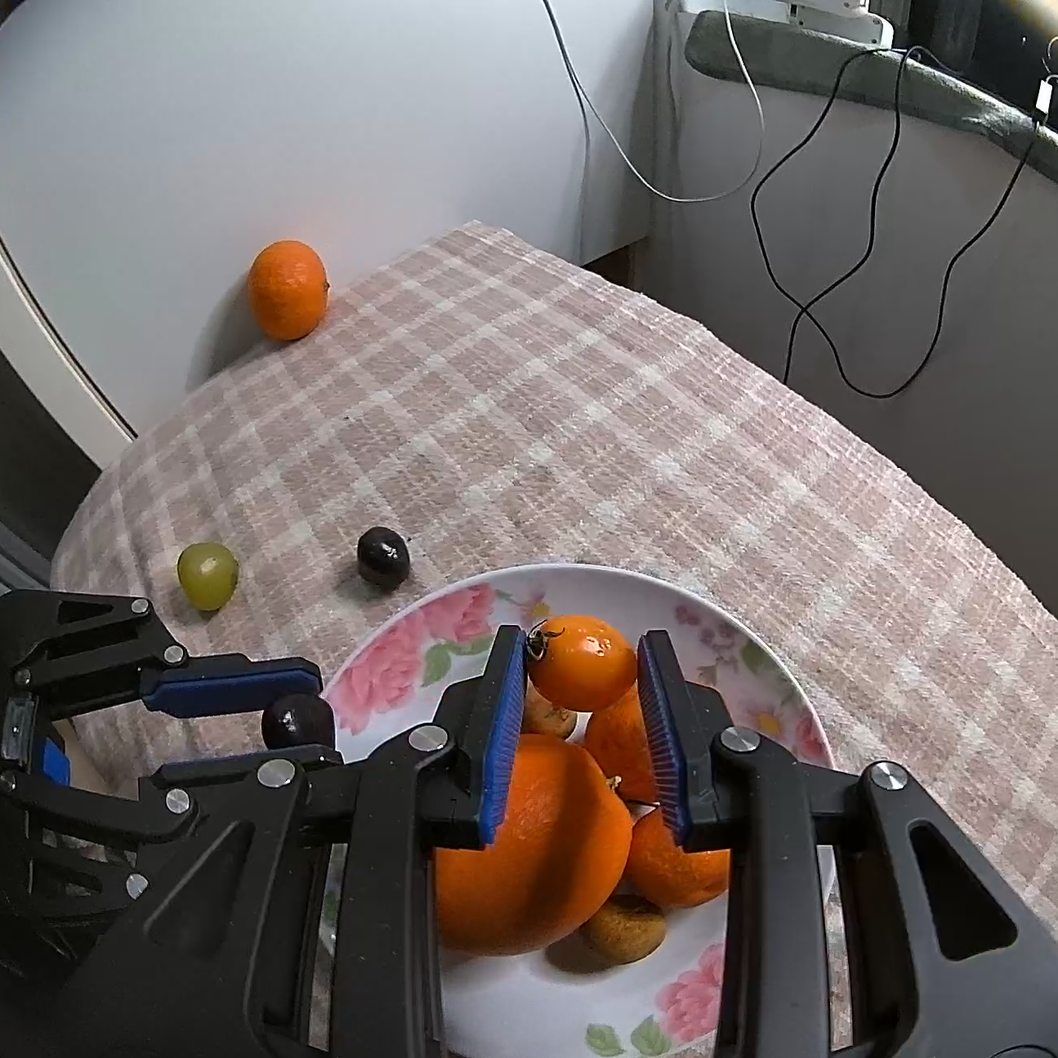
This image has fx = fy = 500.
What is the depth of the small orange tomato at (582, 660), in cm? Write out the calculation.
Real size ≈ 2.4 cm
Edges: (582, 614), (582, 712)
Apparent size = 712 - 614 = 98 px
Depth = focal length × real size / apparent size = 500 × 2.4 / 98 = 12.2 cm
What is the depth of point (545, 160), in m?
0.412
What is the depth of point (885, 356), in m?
0.435
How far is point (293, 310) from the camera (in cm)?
28.7
